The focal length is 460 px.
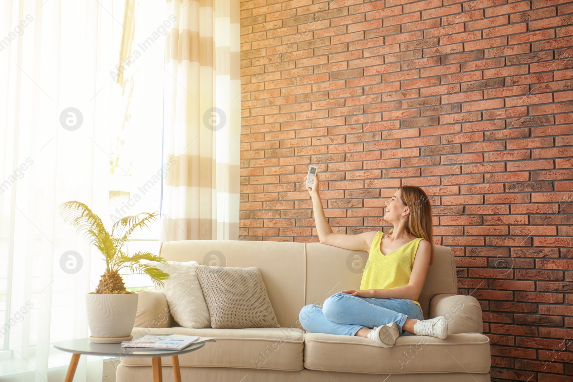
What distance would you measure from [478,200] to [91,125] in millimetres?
2290

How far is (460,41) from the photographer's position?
2879mm

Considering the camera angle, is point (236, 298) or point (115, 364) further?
point (115, 364)

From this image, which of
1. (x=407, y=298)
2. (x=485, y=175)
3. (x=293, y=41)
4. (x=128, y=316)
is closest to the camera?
(x=128, y=316)

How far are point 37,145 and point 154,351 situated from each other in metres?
1.32

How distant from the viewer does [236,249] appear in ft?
8.93

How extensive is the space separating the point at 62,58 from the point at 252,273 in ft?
5.07

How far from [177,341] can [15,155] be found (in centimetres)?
127

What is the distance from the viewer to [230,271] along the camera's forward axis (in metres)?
2.55

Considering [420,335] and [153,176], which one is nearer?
[420,335]

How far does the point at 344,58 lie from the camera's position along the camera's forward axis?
324 cm

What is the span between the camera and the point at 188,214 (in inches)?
126

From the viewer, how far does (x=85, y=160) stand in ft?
8.25

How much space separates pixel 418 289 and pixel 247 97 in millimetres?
2050

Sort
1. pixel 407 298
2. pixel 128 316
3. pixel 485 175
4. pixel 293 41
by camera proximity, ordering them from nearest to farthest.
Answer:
pixel 128 316
pixel 407 298
pixel 485 175
pixel 293 41

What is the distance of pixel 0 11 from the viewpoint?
85.8 inches

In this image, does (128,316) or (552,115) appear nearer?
(128,316)

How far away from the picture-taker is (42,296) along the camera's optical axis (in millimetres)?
2273

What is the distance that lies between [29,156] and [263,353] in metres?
1.48

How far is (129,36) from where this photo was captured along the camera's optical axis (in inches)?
118

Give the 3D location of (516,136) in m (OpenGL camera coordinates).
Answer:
(1.34, 0.32, -2.70)

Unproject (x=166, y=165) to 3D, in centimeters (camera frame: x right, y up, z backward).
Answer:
(-82, 18, -316)

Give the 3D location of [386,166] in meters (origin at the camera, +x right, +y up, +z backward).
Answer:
(0.67, 0.16, -3.05)
